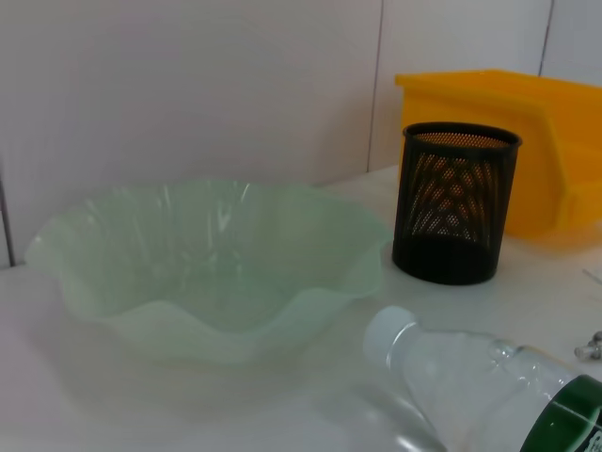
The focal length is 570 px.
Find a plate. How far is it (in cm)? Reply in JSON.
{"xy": [217, 265], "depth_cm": 42.4}
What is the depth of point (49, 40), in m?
0.391
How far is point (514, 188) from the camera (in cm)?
49.0
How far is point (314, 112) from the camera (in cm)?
58.5
